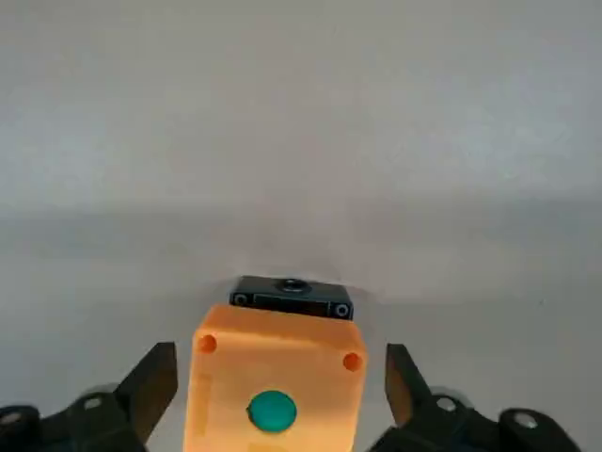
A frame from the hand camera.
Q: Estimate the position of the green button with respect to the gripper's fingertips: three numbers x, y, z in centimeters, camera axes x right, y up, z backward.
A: (-0.4, -2.7, 0.0)
